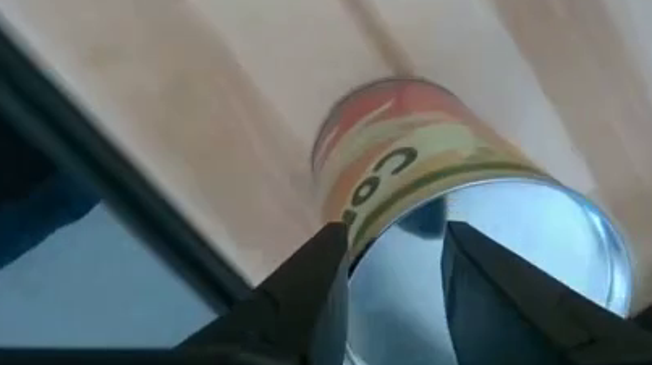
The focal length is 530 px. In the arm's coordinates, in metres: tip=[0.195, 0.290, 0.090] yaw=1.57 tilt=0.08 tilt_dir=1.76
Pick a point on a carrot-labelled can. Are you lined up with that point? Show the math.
Carrot-labelled can: pixel (416, 168)
Spot straight below the gripper: (393, 235)
Error right in the picture ≈ 0.005 m
Error up in the picture ≈ 0.015 m
Picture right, in the arm's axes = (cos(yaw), sin(yaw)) = (cos(1.57), sin(1.57)) = (0.001, 1.000)
Picture up, in the arm's axes = (-sin(yaw), cos(yaw)) = (-1.000, 0.001)
Move = error right × picture right + error up × picture up = 0.005 × (0.001, 1.000) + 0.015 × (-1.000, 0.001) = (-0.015, 0.005) m
Target = tip + move = (0.195, 0.290) + (-0.015, 0.005) = (0.180, 0.295) m
Distance to move = √((-0.015)² + 0.005²) = 0.016 m
Lined up (within 0.02 m)? 0.016 < 0.02, so yes
